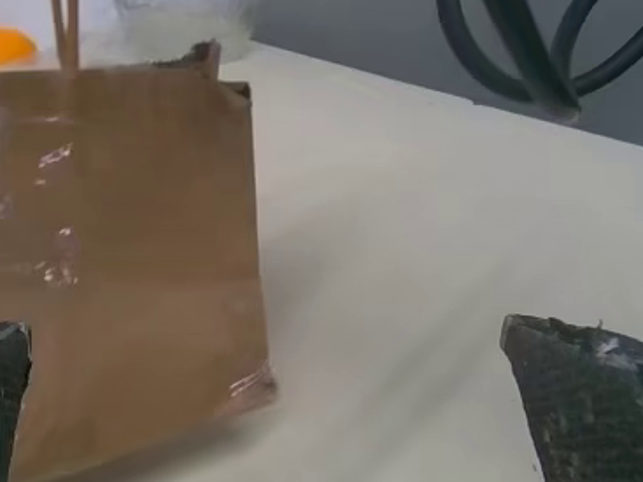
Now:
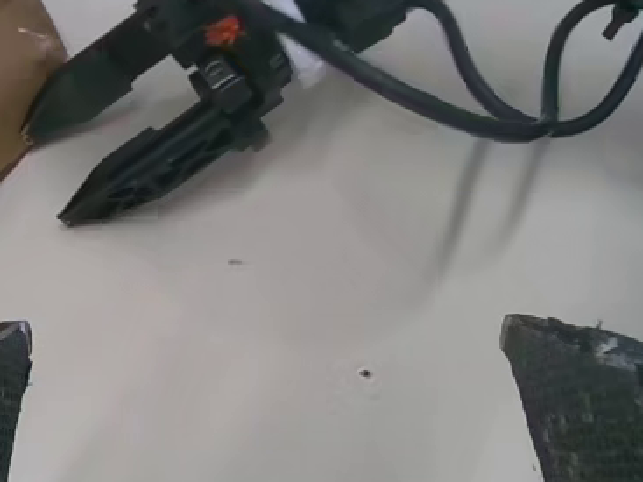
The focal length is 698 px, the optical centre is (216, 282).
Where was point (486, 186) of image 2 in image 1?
out of view
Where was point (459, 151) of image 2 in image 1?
out of view
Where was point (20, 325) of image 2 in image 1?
on the gripper
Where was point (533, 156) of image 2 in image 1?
out of view
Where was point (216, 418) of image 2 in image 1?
out of view
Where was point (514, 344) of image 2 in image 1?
on the gripper
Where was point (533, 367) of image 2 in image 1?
on the gripper
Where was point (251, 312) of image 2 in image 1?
out of view
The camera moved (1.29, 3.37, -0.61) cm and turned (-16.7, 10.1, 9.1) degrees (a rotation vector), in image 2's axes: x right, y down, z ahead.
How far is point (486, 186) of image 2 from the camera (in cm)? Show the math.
Match in image 1: out of view, so can't triangulate
Depth by eye ≈ 28.5 cm
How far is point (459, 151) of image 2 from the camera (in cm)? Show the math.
Match in image 1: out of view, so can't triangulate
Depth by eye ≈ 29.7 cm
